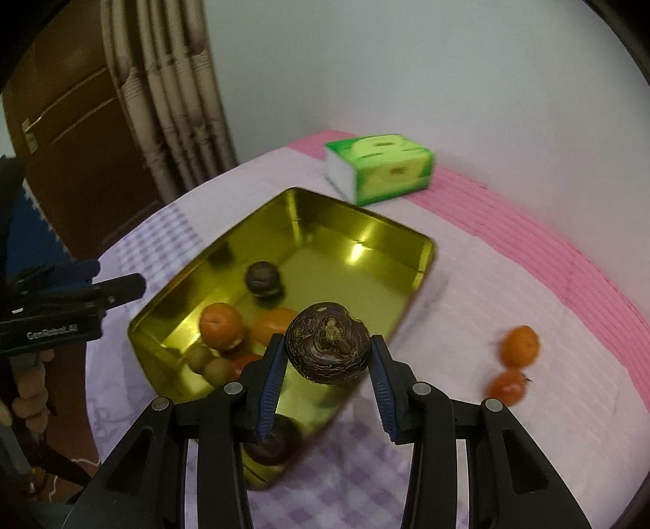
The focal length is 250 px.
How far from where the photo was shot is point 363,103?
428mm

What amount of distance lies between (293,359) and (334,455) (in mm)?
100

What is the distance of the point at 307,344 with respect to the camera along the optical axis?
10.5 cm

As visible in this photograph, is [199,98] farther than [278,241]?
Yes

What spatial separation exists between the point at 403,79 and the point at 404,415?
0.48m

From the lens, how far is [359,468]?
13.7 cm

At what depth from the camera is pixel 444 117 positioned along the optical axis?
1.073 ft

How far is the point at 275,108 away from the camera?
0.63 metres

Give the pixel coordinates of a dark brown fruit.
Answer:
[327, 353]

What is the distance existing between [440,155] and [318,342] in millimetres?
423

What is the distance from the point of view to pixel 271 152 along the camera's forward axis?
0.46m

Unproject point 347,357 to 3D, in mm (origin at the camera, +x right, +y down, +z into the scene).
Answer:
(9, 34, 101)

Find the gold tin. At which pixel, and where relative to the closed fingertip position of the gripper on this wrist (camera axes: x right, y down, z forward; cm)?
[284, 195], offset (-4.7, -12.5, 13.8)

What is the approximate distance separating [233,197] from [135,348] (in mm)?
273

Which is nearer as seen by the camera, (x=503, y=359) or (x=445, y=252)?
(x=503, y=359)

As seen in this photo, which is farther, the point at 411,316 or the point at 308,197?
the point at 308,197

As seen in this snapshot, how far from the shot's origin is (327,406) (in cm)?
17.0

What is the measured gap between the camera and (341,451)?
14.7 cm

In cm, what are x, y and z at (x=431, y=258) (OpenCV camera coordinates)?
(8.6, -1.4, 19.2)
